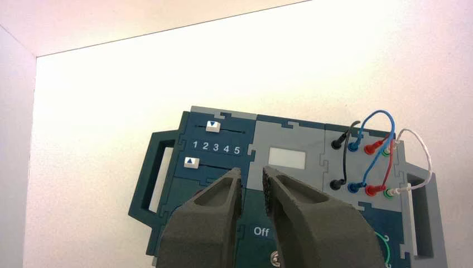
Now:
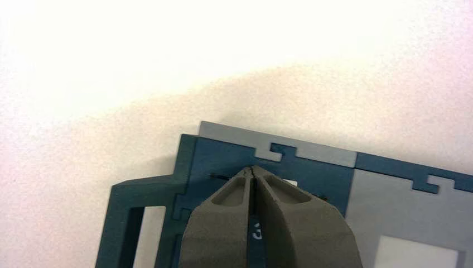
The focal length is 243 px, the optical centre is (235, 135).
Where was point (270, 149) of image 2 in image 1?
[220, 115]
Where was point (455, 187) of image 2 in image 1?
[299, 125]
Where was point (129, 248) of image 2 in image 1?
[157, 164]
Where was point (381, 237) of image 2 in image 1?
[270, 147]
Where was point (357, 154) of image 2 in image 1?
[257, 114]
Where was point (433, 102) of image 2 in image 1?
[315, 110]
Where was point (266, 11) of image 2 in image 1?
[226, 73]
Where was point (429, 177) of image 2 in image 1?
[288, 122]
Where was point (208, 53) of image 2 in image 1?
[198, 93]
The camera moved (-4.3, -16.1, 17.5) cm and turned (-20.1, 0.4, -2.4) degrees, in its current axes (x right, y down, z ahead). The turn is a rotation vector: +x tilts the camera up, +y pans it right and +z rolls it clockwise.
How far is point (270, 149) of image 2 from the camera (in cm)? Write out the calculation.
Same point in image 1: (220, 115)
Lens distortion: small
With the camera's turn undone = (220, 115) rotated by (20.1, -0.4, 2.4) degrees = (220, 22)
Parallax in y = 22 - 149 = -127 px
Pixels from centre = 22 - 135 = -113 px
Depth = (focal length * move down - pixels from centre * move ahead) / parallax = (243 * (-16.1) - (-113) * 17.5) / (-127) = (-3912.3 - (-1977.5)) / (-127) = -1934.8 / (-127) = 15.2 cm
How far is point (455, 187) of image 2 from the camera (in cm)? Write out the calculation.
Same point in image 1: (299, 125)
Lens distortion: small
With the camera's turn undone = (299, 125) rotated by (20.1, -0.4, 2.4) degrees = (304, 38)
Parallax in x = 304 - 455 = -151 px
Pixels from centre = 304 - 235 = 69 px
Depth = (focal length * move right - pixels from centre * move ahead) / parallax = (243 * (-4.3) - 69 * 17.5) / (-151) = (-1044.9 - 1207.5) / (-151) = -2252.4 / (-151) = 14.9 cm
